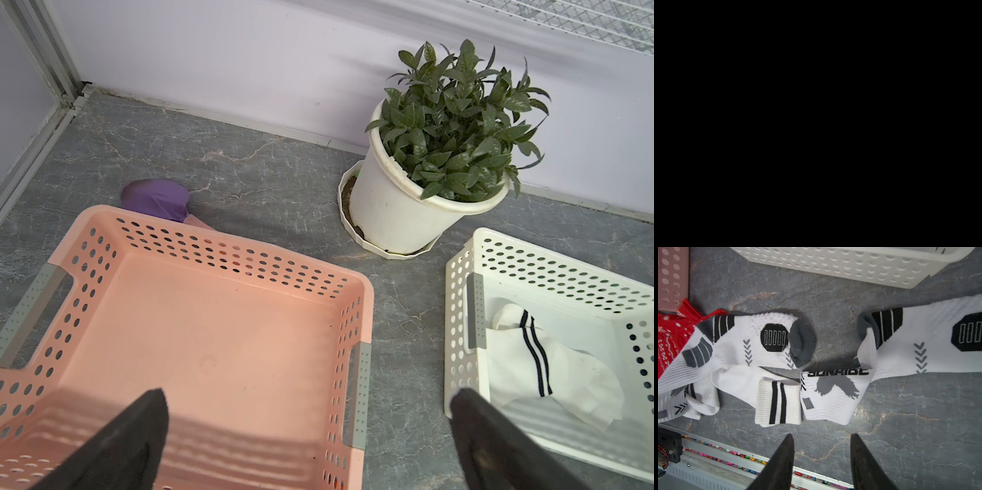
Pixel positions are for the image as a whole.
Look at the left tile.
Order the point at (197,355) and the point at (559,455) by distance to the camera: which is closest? point at (197,355)
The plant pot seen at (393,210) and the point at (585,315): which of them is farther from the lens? point at (585,315)
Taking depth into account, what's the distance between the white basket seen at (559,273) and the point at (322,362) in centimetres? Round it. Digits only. 35
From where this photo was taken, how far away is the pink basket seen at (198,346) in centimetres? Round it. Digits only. 31
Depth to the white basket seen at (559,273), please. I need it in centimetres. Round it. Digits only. 43
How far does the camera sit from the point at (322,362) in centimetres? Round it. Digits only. 34
